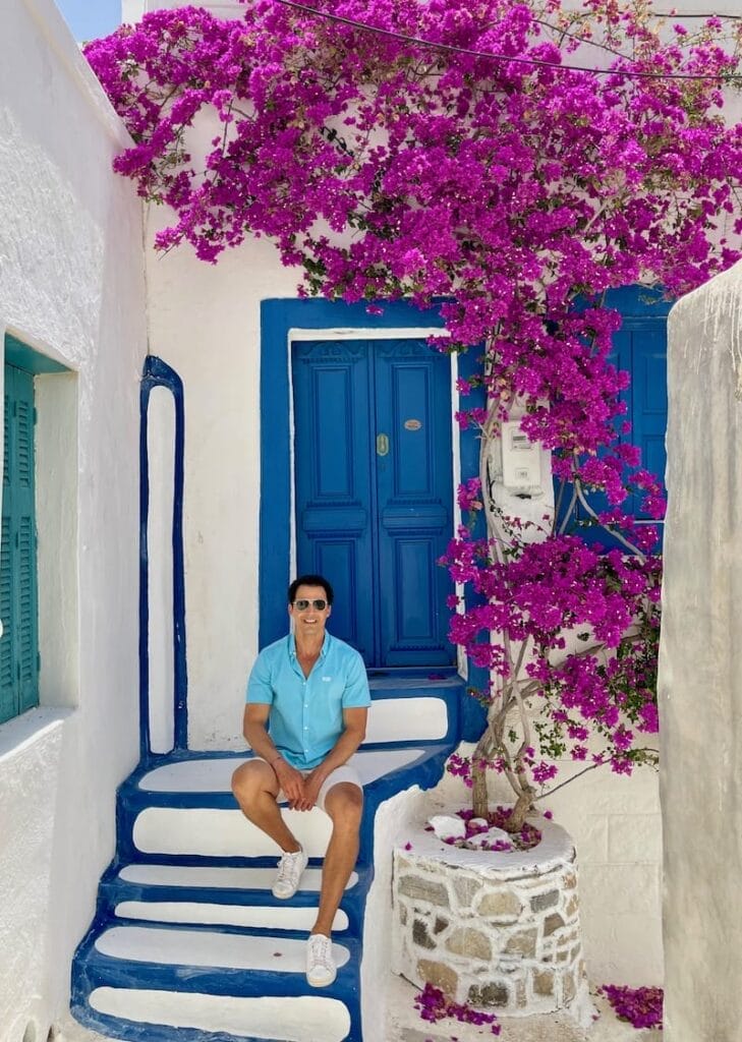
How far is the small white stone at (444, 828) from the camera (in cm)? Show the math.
Edge pixels: (428, 827), (466, 827)
Actual size ≈ 17.5 cm
Size in pixels = 466 - 428 = 38 px
Focal length ≈ 1070 px
Depth = focal length * actual size / size in pixels = 1070 * 17.5 / 38 = 492.8 cm
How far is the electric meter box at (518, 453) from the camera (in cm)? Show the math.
Edge pixels: (518, 421), (520, 493)
Actual size ≈ 35.7 cm
Size in pixels = sqrt((520 - 518)^2 + (493 - 421)^2) = 72 px
Depth = focal length * actual size / size in pixels = 1070 * 35.7 / 72 = 530.5 cm
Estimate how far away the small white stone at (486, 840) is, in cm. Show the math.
Edge pixels: (465, 840), (514, 844)
Actual size ≈ 22.3 cm
Size in pixels = sqrt((514 - 465)^2 + (844 - 840)^2) = 49 px
Depth = focal length * actual size / size in pixels = 1070 * 22.3 / 49 = 487.0 cm
